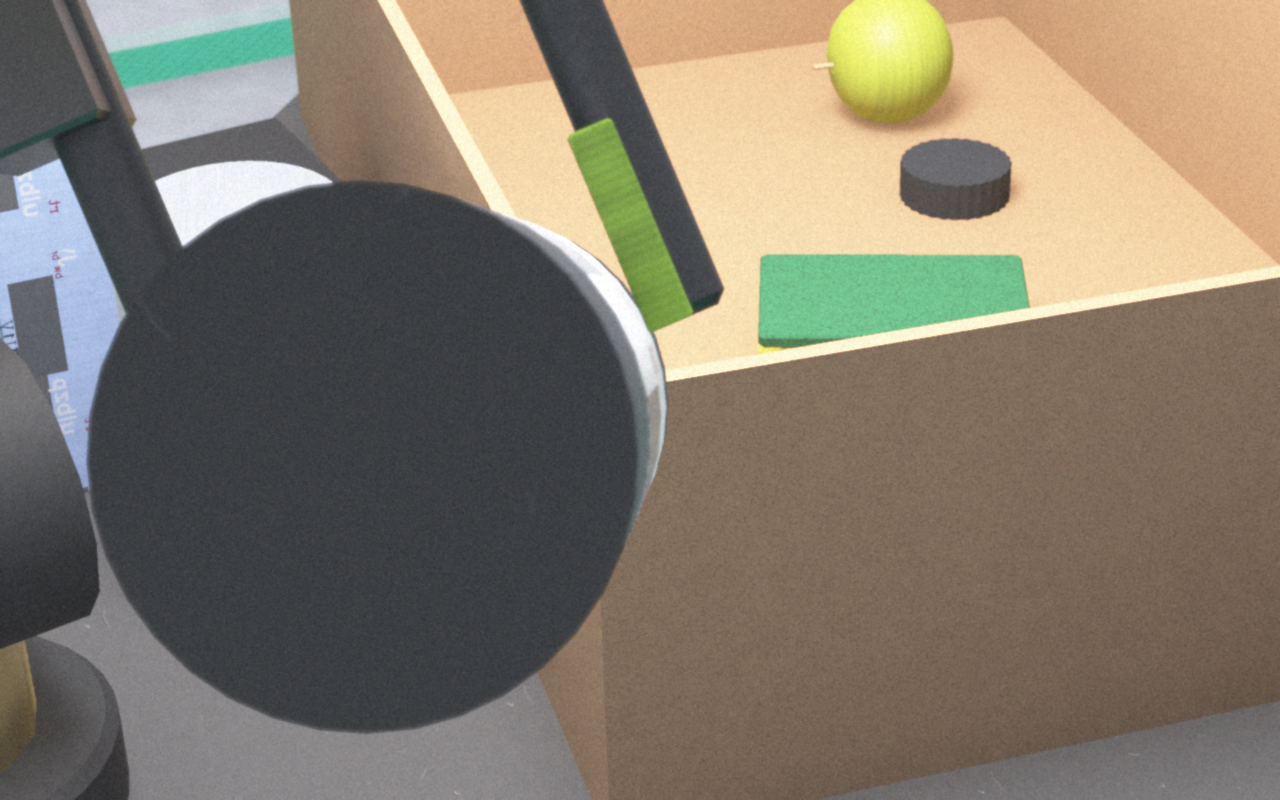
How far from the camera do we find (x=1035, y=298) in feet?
3.65

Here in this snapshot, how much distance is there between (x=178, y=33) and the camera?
243.8cm

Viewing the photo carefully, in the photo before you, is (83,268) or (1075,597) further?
(83,268)

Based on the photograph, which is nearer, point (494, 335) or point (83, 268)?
point (494, 335)

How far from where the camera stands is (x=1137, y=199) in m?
1.19

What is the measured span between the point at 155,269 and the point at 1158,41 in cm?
90.7

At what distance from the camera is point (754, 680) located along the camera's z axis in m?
0.80

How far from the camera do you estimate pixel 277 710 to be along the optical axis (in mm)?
272

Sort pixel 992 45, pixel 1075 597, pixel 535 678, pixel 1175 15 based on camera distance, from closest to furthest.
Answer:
pixel 1075 597 → pixel 535 678 → pixel 1175 15 → pixel 992 45

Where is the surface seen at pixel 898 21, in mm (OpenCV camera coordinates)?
(127, -186, 1234)

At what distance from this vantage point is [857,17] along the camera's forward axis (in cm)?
124.3

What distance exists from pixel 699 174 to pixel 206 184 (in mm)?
374

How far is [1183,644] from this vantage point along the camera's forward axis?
0.84 m

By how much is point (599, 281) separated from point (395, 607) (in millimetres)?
68

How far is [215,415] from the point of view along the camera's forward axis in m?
0.27

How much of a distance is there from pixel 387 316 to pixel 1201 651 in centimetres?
62.2

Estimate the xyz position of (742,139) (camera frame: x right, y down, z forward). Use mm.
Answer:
(52, -131, 1263)
